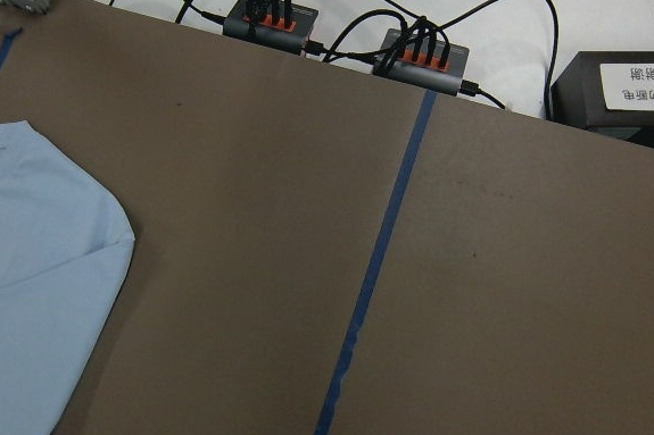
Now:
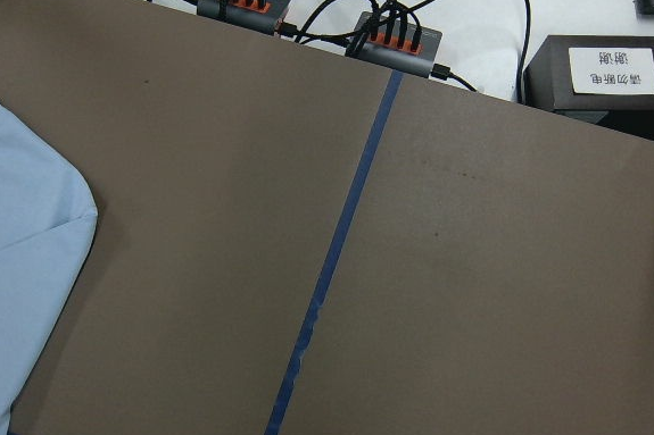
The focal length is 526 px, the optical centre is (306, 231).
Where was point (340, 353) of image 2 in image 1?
[381, 377]
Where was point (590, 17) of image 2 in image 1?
[617, 31]
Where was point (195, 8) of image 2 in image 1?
[221, 28]
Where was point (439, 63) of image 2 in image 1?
[468, 79]
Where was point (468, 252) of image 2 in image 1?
[507, 273]
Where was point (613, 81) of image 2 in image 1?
[645, 97]
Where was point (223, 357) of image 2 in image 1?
[263, 381]
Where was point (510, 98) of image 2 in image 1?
[538, 114]
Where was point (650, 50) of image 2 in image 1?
out of view
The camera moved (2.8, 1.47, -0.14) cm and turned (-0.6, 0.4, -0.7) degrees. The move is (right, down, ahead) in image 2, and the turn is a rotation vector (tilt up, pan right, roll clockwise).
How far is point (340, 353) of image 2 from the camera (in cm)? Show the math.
Match in image 1: (381, 377)
Lens distortion: small
Without the rotation = (381, 377) rotated by (0.6, -0.4, 0.7) degrees = (375, 372)
Shift in x = 375 - 340 = 35 px
Pixels from centre = 375 - 306 = 69 px
Depth = (focal length * move right - pixels from centre * move ahead) / shift = (526 * 2.8 - 69 * (-0.14)) / 35 = (1472.8 - (-9.66)) / 35 = 1482.46 / 35 = 42.4 cm
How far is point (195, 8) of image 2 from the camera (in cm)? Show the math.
Match in image 1: (221, 28)
Lens distortion: small
Without the rotation = (221, 28) rotated by (0.6, -0.4, 0.7) degrees = (219, 20)
Shift in x = 219 - 195 = 24 px
Pixels from centre = 219 - 306 = -87 px
Depth = (focal length * move right - pixels from centre * move ahead) / shift = (526 * 2.8 - (-87) * (-0.14)) / 24 = (1472.8 - 12.18) / 24 = 1460.62 / 24 = 60.9 cm
